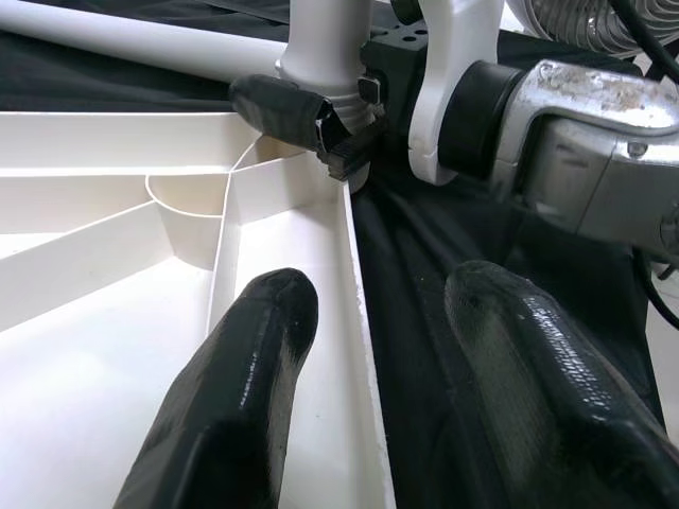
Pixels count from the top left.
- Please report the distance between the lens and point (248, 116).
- About 7.8 inches.
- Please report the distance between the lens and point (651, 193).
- About 5.4 inches.
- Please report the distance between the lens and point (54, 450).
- About 5.6 inches.
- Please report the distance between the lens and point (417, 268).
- About 8.5 inches.
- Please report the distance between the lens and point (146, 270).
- About 7.8 inches.
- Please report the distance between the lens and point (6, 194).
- About 7.5 inches.
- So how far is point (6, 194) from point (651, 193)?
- About 10.1 inches.
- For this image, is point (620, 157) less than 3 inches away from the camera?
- No.
